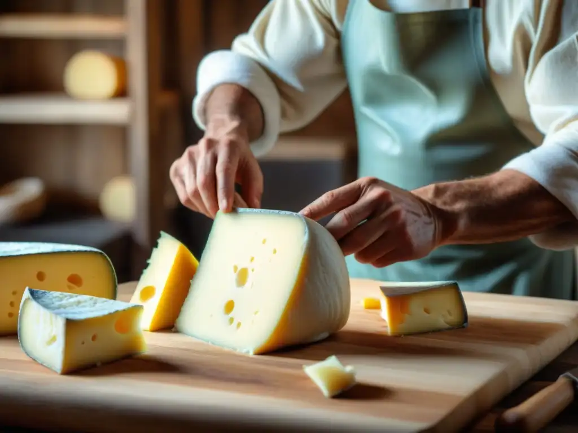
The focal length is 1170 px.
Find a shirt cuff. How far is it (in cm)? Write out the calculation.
Position in the image: (245, 78)
Endpoints: (204, 57), (279, 129)
Span in pixels = √((279 - 204)² + (129 - 57)²) = 104 px
True span ≈ 14.3 cm
Depth = focal length × true span / span in pixels = 1170 × 14.3 / 104 = 160.9 cm
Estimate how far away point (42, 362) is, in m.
1.135
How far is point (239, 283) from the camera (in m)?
1.246
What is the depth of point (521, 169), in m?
1.325
